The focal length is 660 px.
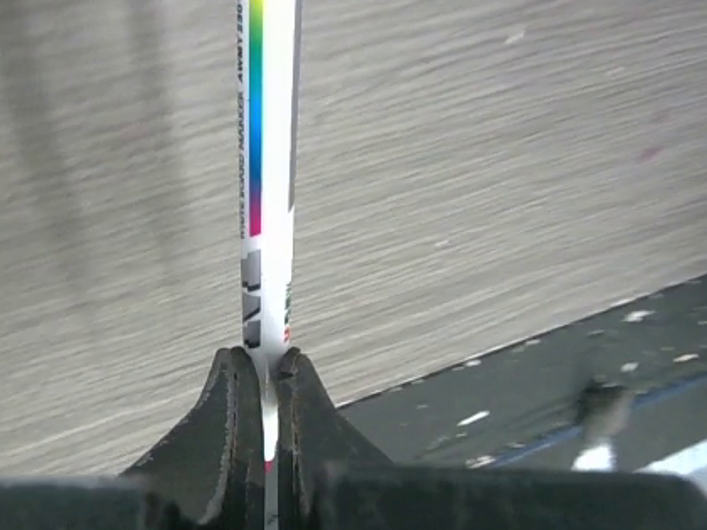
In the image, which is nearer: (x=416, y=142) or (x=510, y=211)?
(x=416, y=142)

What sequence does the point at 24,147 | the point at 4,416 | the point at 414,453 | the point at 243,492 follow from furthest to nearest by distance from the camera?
the point at 414,453
the point at 4,416
the point at 24,147
the point at 243,492

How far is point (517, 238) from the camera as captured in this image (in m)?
0.275

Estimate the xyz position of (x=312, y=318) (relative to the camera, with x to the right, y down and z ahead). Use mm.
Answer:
(-16, 20, 246)

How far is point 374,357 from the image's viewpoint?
265mm

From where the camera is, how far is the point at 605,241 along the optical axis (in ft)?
0.973

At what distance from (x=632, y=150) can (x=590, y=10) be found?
63mm

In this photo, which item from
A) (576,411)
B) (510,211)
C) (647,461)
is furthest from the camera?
(647,461)

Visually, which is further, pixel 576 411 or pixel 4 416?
pixel 576 411

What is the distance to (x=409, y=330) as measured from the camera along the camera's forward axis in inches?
10.54

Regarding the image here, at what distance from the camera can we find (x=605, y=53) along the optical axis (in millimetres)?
261

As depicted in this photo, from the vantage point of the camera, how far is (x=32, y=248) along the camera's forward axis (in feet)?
0.634

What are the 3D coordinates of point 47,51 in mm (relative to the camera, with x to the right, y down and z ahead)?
(-85, -60, 177)

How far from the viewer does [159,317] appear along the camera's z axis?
0.219 meters

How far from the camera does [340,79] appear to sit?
219 mm

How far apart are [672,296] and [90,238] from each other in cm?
26.6

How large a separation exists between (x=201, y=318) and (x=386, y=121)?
0.306 ft

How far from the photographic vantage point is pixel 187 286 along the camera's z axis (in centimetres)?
22.0

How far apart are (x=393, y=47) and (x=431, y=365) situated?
129mm

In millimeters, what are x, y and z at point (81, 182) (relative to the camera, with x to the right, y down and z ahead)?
(-82, -25, 193)

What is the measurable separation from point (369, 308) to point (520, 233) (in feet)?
0.230

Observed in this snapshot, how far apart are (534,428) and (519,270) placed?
8.7 cm

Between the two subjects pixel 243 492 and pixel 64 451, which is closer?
pixel 243 492
